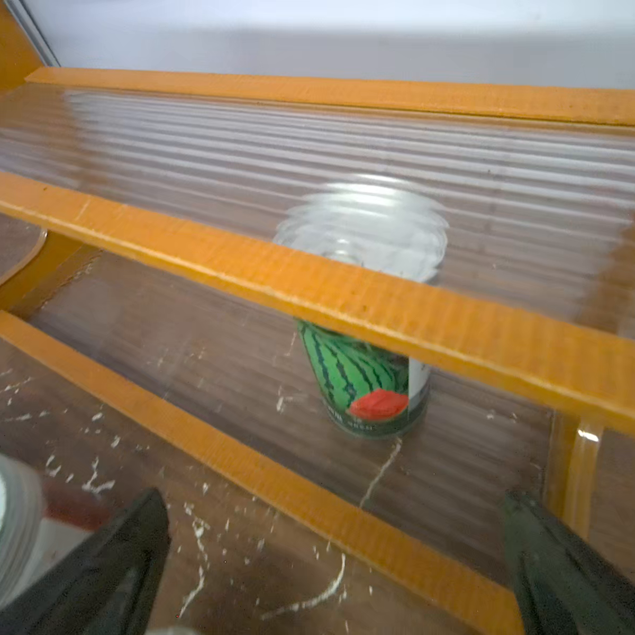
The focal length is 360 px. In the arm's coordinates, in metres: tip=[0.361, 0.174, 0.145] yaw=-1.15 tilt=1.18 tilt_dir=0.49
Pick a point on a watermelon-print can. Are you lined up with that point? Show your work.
Watermelon-print can: pixel (367, 223)
Spot straight below the gripper: (367, 577)
Gap right in the picture ≈ 0.017 m
Gap up in the picture ≈ 0.089 m
Picture right, in the arm's axes = (cos(yaw), sin(yaw)) = (cos(-1.15), sin(-1.15)) = (0.408, -0.913)
Picture up, in the arm's axes = (-sin(yaw), cos(yaw)) = (0.913, 0.408)
Move = gap right · picture right + gap up · picture up = 0.017 · (0.408, -0.913) + 0.089 · (0.913, 0.408) = (0.088, 0.021) m
Goal = tip + move = (0.361, 0.174) + (0.088, 0.021) = (0.449, 0.195) m
Length of the move = √(0.088² + 0.021²) = 0.090 m
Lined up (within 0.02 m)? 0.090 ≥ 0.02, so no
